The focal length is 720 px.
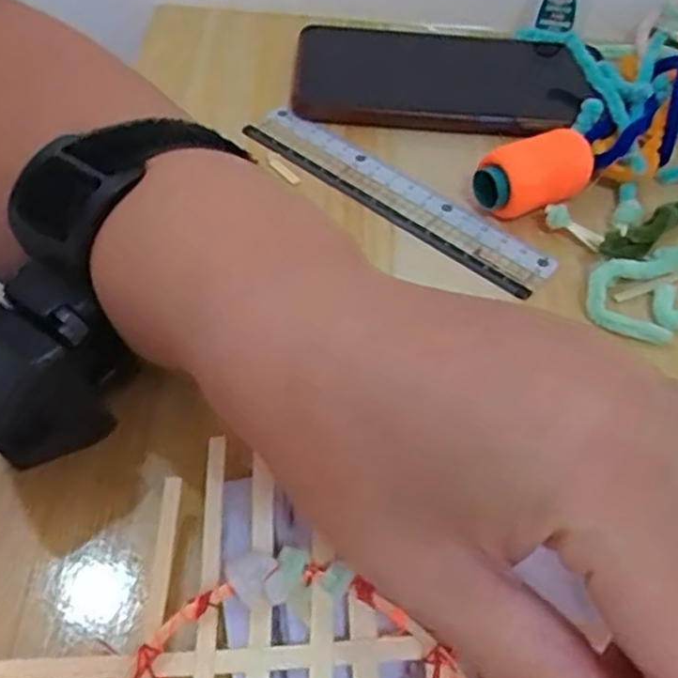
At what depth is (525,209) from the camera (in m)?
0.31

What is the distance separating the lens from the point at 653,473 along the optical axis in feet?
0.39

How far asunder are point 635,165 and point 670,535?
250 mm

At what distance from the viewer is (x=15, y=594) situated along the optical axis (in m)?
0.21

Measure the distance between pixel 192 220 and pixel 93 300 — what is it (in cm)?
4.3

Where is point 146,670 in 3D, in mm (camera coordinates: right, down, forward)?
(-49, 84, 186)

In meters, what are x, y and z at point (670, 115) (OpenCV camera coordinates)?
(0.161, -0.109, 0.344)

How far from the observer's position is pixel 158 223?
0.19m

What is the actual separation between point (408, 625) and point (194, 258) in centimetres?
10.9

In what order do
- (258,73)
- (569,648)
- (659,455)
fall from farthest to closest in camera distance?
(258,73)
(569,648)
(659,455)

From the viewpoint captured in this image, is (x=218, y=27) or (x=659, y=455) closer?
(x=659, y=455)

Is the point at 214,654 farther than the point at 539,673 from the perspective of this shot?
Yes

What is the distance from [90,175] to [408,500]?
132mm

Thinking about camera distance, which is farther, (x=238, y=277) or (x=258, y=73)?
(x=258, y=73)

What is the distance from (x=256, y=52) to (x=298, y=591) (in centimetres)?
28.7

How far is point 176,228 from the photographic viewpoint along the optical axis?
0.617ft

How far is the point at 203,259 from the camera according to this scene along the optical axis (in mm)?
183

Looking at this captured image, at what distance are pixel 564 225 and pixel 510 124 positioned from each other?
76mm

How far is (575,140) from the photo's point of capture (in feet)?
1.03

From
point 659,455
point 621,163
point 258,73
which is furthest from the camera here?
point 258,73

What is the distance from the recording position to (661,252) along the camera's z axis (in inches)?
11.63

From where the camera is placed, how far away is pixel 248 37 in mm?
388

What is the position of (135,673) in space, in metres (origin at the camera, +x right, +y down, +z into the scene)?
(-0.051, 0.085, 0.185)
